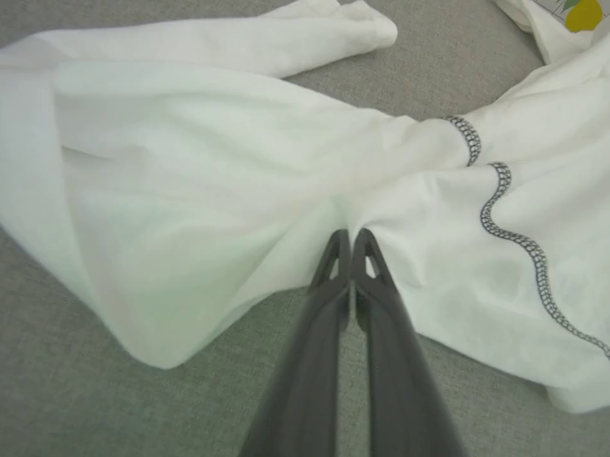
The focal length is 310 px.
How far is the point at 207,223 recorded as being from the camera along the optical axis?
0.14m

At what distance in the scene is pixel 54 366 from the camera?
117 millimetres

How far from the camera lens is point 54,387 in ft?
0.38

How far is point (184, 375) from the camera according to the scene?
4.73 inches

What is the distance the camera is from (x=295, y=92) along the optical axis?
150mm

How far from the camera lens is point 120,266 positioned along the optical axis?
0.13m

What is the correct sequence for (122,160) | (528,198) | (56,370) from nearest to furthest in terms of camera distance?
1. (56,370)
2. (122,160)
3. (528,198)

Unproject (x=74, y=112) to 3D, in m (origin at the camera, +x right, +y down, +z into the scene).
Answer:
(-0.096, -0.049, 0.136)

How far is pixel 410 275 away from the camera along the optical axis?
0.14 metres

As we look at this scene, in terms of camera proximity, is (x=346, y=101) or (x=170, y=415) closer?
(x=170, y=415)

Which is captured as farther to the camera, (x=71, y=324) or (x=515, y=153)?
(x=515, y=153)

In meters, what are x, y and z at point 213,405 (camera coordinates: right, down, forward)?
(-0.033, 0.065, 0.119)

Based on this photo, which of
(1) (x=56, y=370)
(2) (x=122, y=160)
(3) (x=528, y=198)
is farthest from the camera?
(3) (x=528, y=198)

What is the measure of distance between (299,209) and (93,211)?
0.08m

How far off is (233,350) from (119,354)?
0.131 ft

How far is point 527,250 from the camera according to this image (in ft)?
0.47

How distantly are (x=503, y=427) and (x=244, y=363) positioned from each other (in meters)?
0.11

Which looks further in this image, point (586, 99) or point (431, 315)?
point (586, 99)

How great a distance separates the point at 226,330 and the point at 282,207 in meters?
0.06

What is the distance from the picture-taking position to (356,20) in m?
0.17

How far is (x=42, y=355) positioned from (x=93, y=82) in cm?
10.8

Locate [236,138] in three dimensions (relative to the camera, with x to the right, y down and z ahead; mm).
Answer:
(-32, -42, 147)

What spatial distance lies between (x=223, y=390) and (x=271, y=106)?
0.12 m
